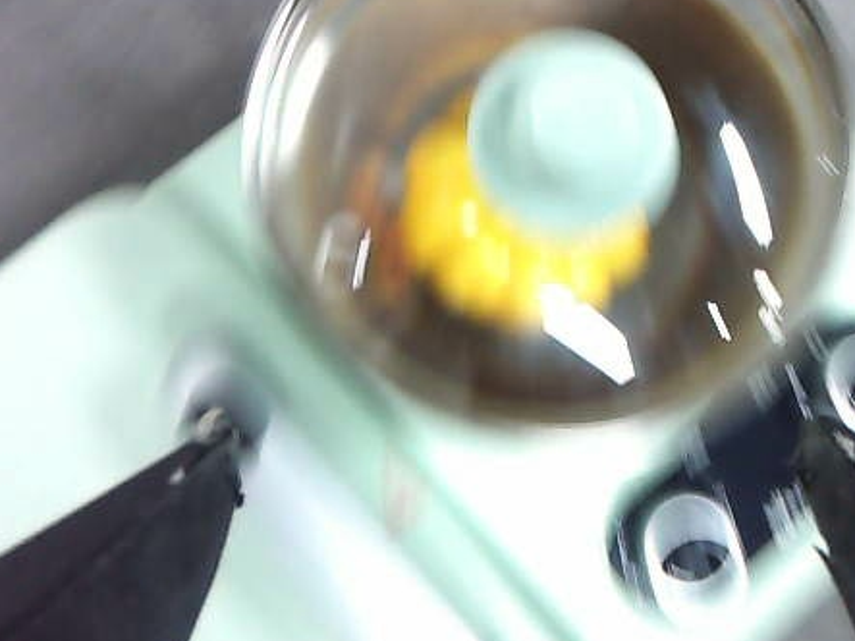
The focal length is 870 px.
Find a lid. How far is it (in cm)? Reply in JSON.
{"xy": [545, 145], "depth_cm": 18.9}
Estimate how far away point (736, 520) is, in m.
0.301
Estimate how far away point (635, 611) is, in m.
0.300
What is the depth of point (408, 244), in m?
0.240
